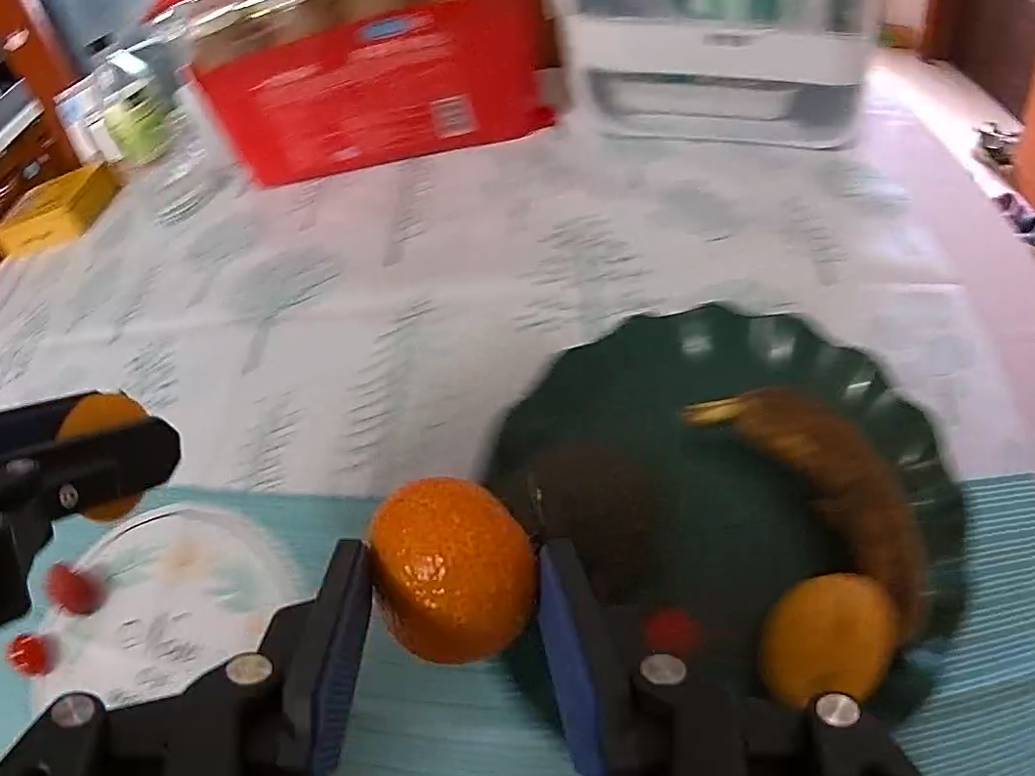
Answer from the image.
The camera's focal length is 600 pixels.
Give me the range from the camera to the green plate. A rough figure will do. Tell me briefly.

The depth of the green plate is 248 millimeters.

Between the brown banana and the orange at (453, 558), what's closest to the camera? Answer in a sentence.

Of the brown banana and the orange at (453, 558), the lower depth value goes to the orange.

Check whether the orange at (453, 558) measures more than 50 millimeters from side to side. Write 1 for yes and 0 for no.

0

